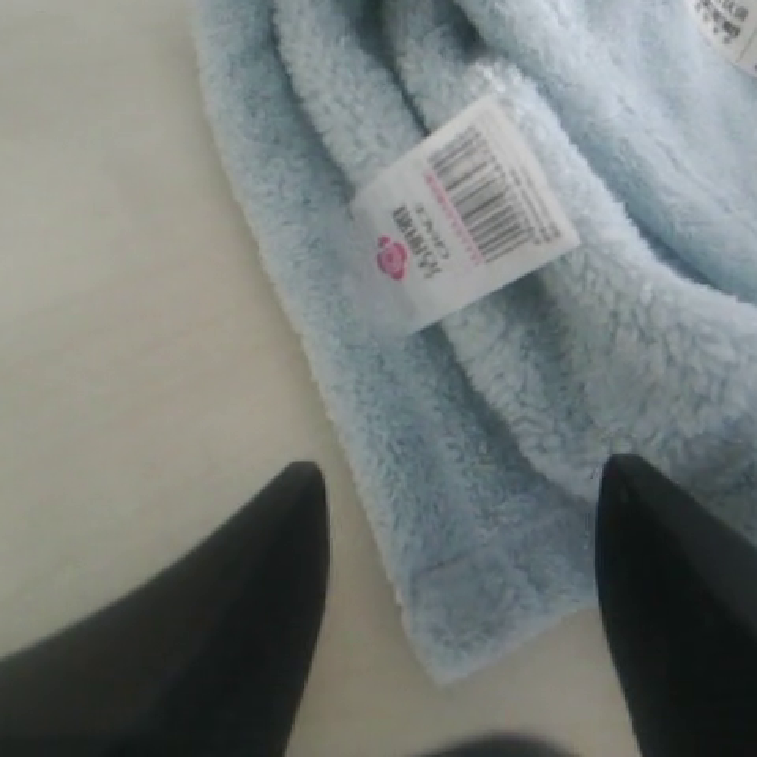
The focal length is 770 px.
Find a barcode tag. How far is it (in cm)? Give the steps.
Location: (447, 229)
Endpoints: (414, 149), (492, 291)
Apparent size = sqrt((492 - 414)^2 + (291 - 149)^2) = 162 px
Physical size: about 3.2 cm
Distance from the camera = focal length * physical size / apparent size = 770 * 3.2 / 162 = 15.2 cm
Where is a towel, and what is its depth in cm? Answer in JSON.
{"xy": [730, 331], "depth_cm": 12.7}
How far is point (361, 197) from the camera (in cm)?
15.2
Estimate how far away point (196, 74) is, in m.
0.147
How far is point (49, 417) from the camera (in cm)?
12.4
